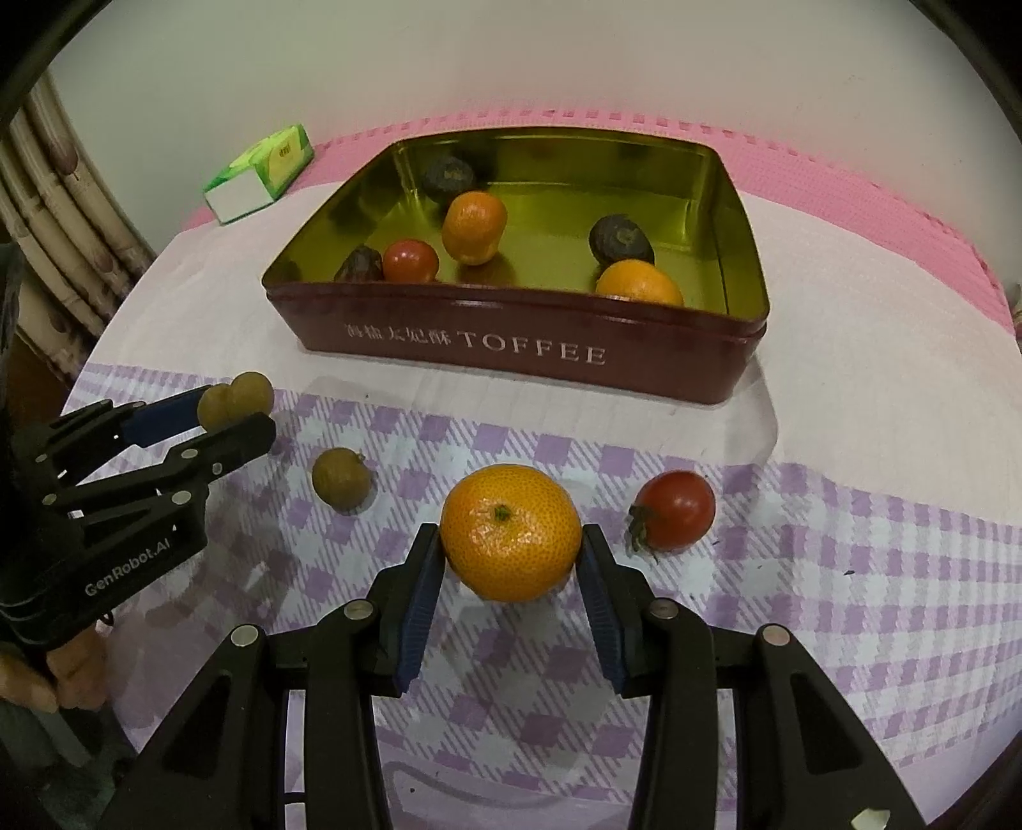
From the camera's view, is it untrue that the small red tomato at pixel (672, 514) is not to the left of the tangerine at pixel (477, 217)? no
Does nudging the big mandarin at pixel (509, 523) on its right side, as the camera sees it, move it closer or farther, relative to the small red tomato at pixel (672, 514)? farther
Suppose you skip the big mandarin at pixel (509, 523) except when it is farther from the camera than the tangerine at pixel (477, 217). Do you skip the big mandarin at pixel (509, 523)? yes
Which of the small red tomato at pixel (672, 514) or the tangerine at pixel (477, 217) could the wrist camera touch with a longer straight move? the tangerine
